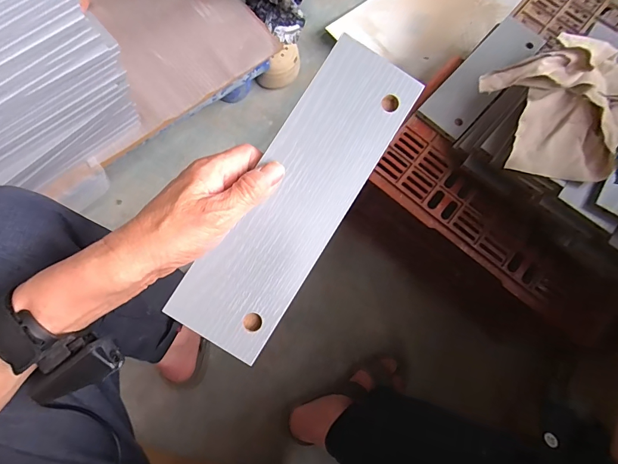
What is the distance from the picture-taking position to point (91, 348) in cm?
26.9

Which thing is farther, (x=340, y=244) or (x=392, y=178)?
(x=340, y=244)

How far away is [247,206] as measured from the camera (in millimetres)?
282

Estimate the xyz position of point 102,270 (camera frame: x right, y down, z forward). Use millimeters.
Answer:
(-142, 26, 248)

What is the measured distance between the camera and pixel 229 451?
0.733m

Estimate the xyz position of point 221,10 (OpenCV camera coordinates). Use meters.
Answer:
(-0.185, -0.464, 0.780)

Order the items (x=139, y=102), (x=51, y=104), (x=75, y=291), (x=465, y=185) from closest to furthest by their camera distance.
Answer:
(x=75, y=291), (x=51, y=104), (x=465, y=185), (x=139, y=102)

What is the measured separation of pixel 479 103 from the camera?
65.6 cm

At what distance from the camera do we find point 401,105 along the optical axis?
0.322 meters

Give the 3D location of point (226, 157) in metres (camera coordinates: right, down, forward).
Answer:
(-0.065, -0.058, 0.292)

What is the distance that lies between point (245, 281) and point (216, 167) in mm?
92

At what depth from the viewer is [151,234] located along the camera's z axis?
25.4cm

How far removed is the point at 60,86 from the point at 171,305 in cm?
44.5

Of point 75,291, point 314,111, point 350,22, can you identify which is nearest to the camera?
point 75,291

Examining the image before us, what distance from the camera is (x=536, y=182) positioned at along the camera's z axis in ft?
1.852

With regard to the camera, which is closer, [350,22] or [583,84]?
[583,84]

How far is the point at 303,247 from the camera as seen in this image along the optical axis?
306 millimetres

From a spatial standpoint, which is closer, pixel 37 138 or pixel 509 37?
pixel 37 138

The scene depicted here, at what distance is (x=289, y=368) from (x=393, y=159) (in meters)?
0.458

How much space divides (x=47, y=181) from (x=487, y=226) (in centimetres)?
75.5

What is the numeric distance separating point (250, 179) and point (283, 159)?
0.124 ft

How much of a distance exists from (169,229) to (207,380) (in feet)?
2.001

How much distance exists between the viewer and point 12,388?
27.1 cm
